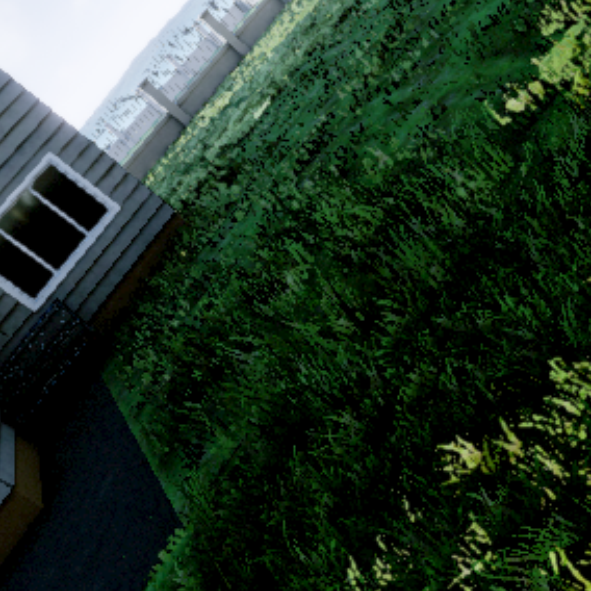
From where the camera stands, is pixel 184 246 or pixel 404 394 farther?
pixel 184 246

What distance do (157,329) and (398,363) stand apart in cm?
507

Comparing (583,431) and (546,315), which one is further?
(546,315)

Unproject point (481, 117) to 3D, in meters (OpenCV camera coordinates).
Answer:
(1.50, -1.45, 5.20)

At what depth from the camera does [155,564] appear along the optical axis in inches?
198

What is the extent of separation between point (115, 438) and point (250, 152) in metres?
5.60

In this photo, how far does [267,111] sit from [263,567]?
1007cm

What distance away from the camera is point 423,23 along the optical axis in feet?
26.3

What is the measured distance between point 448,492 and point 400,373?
892mm

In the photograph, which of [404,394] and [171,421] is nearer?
[404,394]

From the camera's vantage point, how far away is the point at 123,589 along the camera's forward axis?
5183 millimetres

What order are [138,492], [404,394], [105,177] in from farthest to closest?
[105,177]
[138,492]
[404,394]

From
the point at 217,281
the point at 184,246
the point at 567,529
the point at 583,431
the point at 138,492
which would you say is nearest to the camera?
the point at 567,529

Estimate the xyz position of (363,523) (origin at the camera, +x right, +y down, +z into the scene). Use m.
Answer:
(0.34, 1.09, 3.64)

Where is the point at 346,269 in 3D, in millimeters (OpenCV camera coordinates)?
(390, -239, 5160)

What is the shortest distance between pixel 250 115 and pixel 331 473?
10820 millimetres

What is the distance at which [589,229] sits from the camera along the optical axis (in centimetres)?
338

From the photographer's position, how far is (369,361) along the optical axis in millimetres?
4203

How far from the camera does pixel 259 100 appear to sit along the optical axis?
45.3ft

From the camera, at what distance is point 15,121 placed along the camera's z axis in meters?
9.77

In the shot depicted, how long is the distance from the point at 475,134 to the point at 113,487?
4.53 meters

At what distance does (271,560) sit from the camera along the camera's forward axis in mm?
4058

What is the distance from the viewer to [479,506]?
3.08 m
